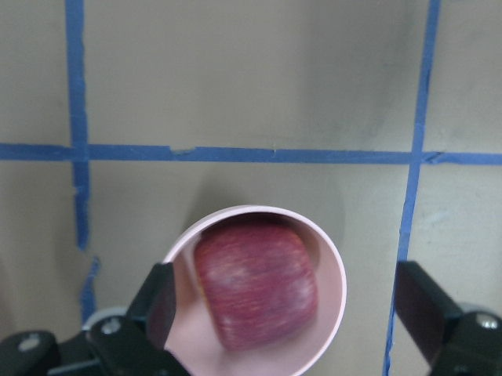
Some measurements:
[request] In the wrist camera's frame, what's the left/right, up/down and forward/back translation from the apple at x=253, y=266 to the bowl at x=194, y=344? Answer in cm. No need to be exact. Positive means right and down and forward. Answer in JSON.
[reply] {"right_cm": -4, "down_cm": 7, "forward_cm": 6}
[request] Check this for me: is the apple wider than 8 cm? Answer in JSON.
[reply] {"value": false}
